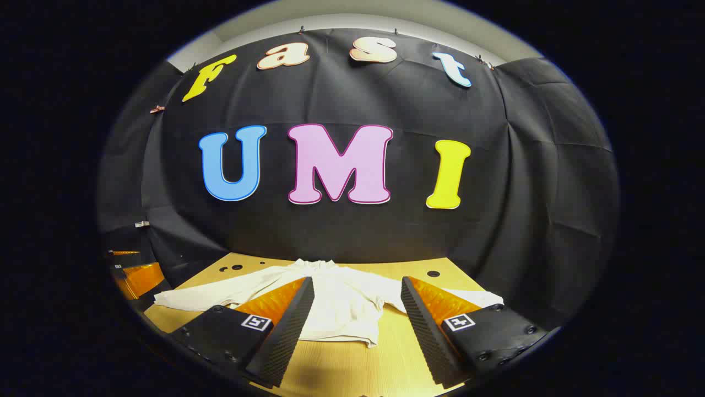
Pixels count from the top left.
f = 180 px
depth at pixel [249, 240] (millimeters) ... 671
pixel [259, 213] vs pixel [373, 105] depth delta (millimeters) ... 86
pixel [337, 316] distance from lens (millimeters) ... 389
